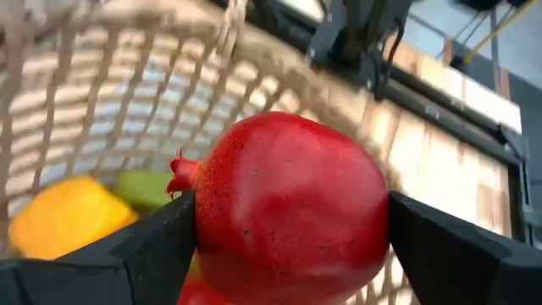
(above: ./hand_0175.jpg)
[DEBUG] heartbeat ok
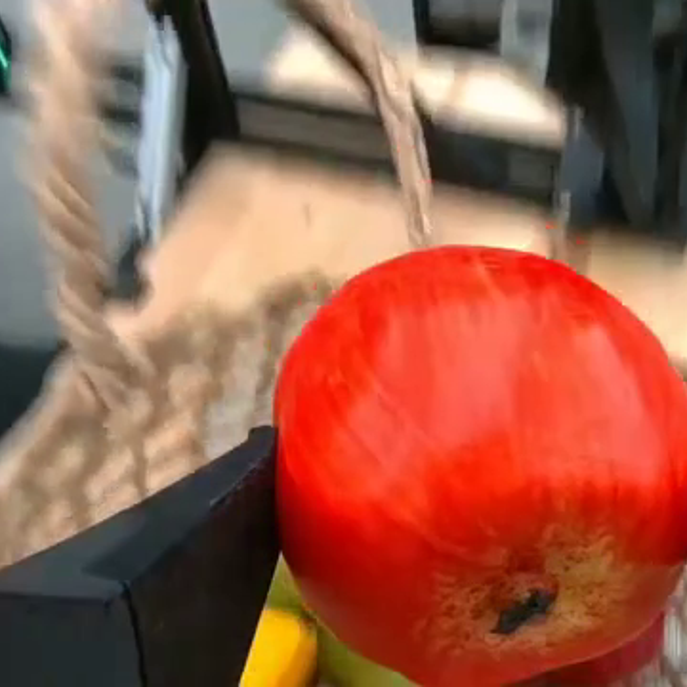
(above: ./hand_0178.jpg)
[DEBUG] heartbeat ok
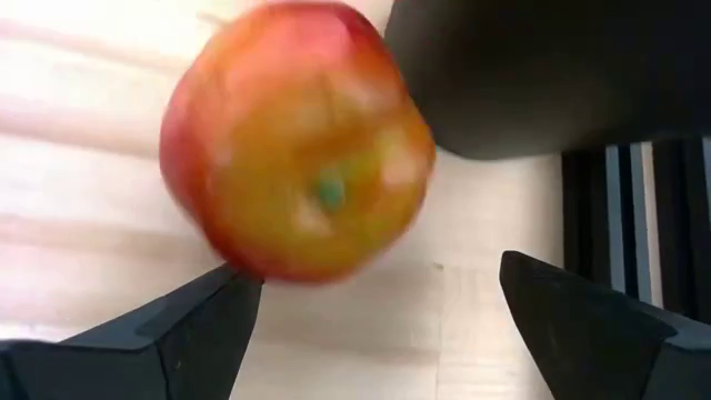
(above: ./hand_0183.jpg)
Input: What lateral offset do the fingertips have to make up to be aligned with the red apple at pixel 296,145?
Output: left 0.023 m
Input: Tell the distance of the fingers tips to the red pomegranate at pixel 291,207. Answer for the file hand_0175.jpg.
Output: 0.025 m
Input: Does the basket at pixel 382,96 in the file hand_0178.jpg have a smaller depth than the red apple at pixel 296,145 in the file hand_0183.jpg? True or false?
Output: false
